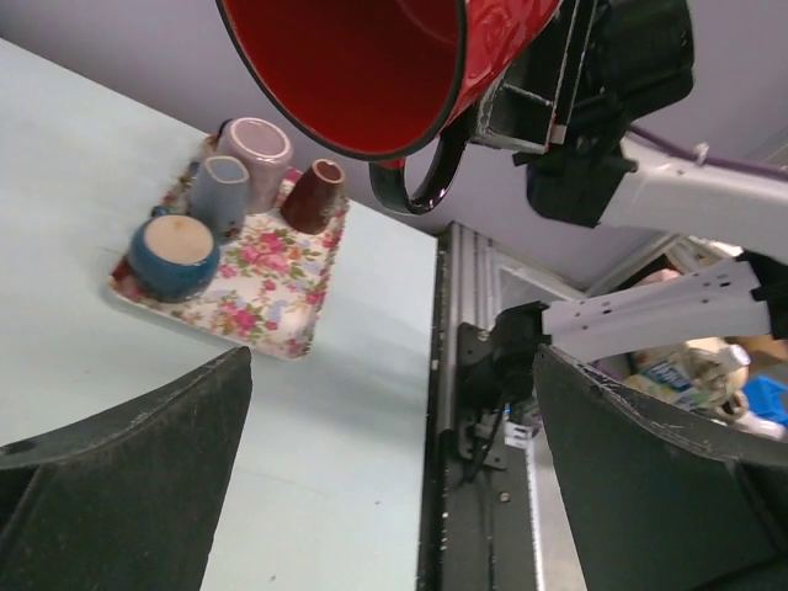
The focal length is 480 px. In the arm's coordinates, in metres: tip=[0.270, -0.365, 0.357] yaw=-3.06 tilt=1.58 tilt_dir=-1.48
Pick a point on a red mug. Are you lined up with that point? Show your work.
Red mug: pixel (376, 76)
Spot straight below the gripper: (205, 566)
Gap right in the picture ≈ -0.023 m, after correcting for the viewing angle (in raw pixels, the point is right of the landing spot)
Gap up in the picture ≈ 0.101 m
Picture right, in the arm's axes = (cos(yaw), sin(yaw)) = (cos(-3.06), sin(-3.06)) = (-0.997, -0.082)
Picture up, in the arm's axes = (-sin(yaw), cos(yaw)) = (0.082, -0.997)
Move = gap right × picture right + gap up × picture up = -0.023 × (-0.997, -0.082) + 0.101 × (0.082, -0.997) = (0.031, -0.099) m
Goal = tip + move = (0.270, -0.365) + (0.031, -0.099) = (0.301, -0.464) m
Length of the move = √(0.031² + (-0.099)²) = 0.104 m
Lined up (within 0.02 m)? 0.104 ≥ 0.02, so no
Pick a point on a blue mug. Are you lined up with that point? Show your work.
Blue mug: pixel (174, 249)
Spot straight below the gripper: (205, 566)
Gap right in the picture ≈ -0.105 m
Gap up in the picture ≈ 0.254 m
Picture right, in the arm's axes = (cos(yaw), sin(yaw)) = (cos(-3.06), sin(-3.06)) = (-0.997, -0.082)
Picture up, in the arm's axes = (-sin(yaw), cos(yaw)) = (0.082, -0.997)
Move = gap right × picture right + gap up × picture up = -0.105 × (-0.997, -0.082) + 0.254 × (0.082, -0.997) = (0.126, -0.245) m
Goal = tip + move = (0.270, -0.365) + (0.126, -0.245) = (0.396, -0.610) m
Length of the move = √(0.126² + (-0.245)²) = 0.276 m
Lined up (within 0.02 m)? 0.276 ≥ 0.02, so no
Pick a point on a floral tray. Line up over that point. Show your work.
Floral tray: pixel (264, 298)
Spot straight below the gripper: (205, 566)
Gap right in the picture ≈ -0.004 m
Gap up in the picture ≈ 0.276 m
Picture right, in the arm's axes = (cos(yaw), sin(yaw)) = (cos(-3.06), sin(-3.06)) = (-0.997, -0.082)
Picture up, in the arm's axes = (-sin(yaw), cos(yaw)) = (0.082, -0.997)
Move = gap right × picture right + gap up × picture up = -0.004 × (-0.997, -0.082) + 0.276 × (0.082, -0.997) = (0.027, -0.275) m
Goal = tip + move = (0.270, -0.365) + (0.027, -0.275) = (0.297, -0.640) m
Length of the move = √(0.027² + (-0.275)²) = 0.276 m
Lined up before moving (within 0.02 m)? 0.276 ≥ 0.02, so no
